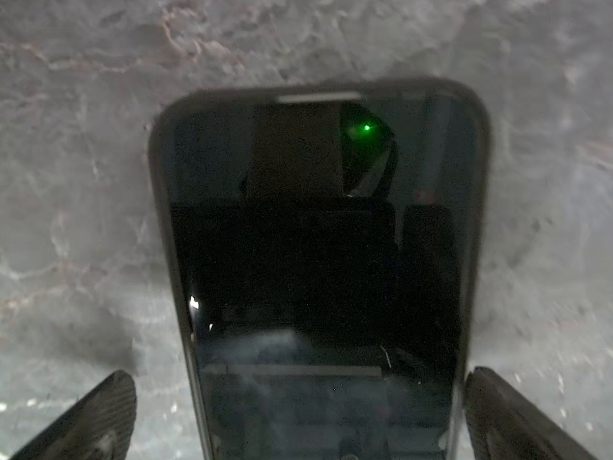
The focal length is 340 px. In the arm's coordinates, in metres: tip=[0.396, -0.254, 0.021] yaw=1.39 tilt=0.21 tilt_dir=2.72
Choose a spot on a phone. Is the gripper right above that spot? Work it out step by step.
Phone: at (318, 189)
Where the gripper would land: (300, 377)
Error right in the image ≈ 0.004 m
Error up in the image ≈ 0.054 m
Image right, in the arm's axes = (cos(yaw), sin(yaw)) = (cos(1.39), sin(1.39)) = (0.180, 0.984)
Image up, in the arm's axes = (-sin(yaw), cos(yaw)) = (-0.984, 0.180)
Move = error right · image right + error up · image up = 0.004 · (0.180, 0.984) + 0.054 · (-0.984, 0.180) = (-0.052, 0.014) m
New position = tip + move = (0.396, -0.254) + (-0.052, 0.014) = (0.344, -0.240) m
Length of the move = √((-0.052)² + 0.014²) = 0.054 m
Lined up (within 0.02 m)? 0.054 ≥ 0.02, so no
